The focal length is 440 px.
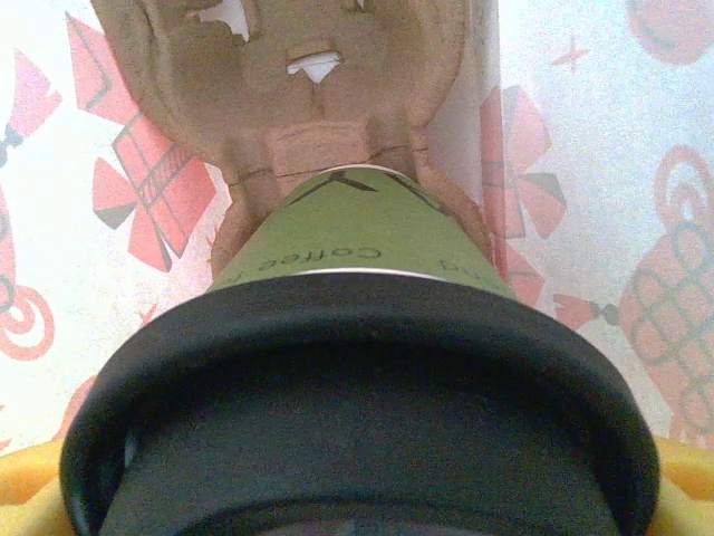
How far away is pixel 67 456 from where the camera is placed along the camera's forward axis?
6.3 cm

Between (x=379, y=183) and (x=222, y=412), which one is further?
(x=379, y=183)

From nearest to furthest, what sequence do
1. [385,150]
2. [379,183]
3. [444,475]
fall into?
[444,475]
[379,183]
[385,150]

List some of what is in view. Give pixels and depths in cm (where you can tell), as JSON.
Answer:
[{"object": "brown cardboard carrier", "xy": [291, 78], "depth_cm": 14.6}, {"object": "takeout coffee", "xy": [357, 257], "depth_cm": 7.3}, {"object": "gift bag", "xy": [625, 168]}]

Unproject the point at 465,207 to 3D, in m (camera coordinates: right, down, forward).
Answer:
(0.038, -0.023, 0.155)

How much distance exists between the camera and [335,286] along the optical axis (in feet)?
0.192

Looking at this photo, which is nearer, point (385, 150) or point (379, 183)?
point (379, 183)

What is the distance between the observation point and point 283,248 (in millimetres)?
84

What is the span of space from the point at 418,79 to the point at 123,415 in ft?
0.398

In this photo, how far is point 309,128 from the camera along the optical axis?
14.5cm

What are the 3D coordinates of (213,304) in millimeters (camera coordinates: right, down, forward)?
(-20, 4, 60)

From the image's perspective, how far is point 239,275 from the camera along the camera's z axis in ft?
0.262

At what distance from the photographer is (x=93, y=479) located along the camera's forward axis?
0.065m

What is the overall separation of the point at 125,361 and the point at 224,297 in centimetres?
1.6

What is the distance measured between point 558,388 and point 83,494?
0.225ft

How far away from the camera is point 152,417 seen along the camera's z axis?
0.063 meters

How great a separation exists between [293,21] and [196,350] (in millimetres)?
125

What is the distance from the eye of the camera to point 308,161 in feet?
0.486
